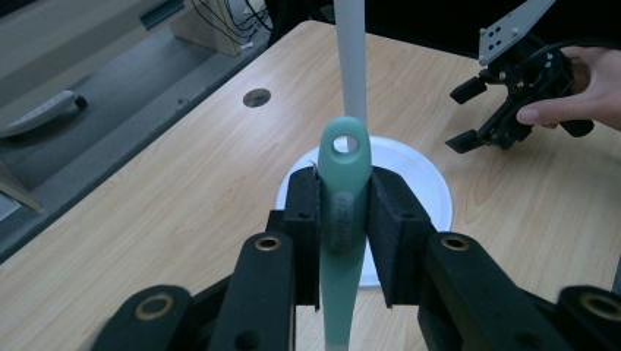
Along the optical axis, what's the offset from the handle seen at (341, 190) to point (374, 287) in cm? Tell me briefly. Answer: by 23.2 cm
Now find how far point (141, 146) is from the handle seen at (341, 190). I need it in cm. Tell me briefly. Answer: About 153.8 cm apart.
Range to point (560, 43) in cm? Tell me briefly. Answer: Around 30.8 cm.
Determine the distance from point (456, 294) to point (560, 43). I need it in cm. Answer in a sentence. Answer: My estimate is 36.5 cm.
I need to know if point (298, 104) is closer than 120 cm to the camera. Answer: Yes
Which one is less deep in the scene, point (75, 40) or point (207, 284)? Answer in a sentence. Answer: Point (207, 284) is closer to the camera.
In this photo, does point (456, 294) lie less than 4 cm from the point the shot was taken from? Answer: No
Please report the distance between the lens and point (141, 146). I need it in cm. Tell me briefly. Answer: Looks like 142.3 cm.
